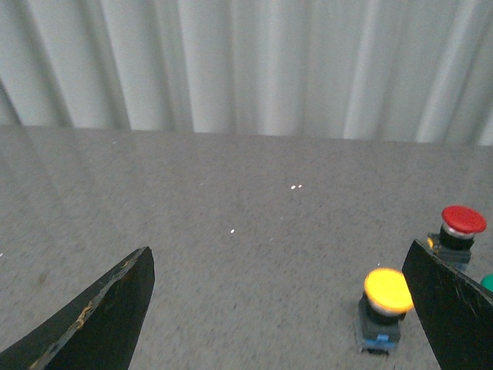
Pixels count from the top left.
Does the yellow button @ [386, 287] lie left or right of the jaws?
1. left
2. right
2
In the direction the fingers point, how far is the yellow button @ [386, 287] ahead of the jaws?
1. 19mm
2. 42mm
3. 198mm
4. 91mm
4
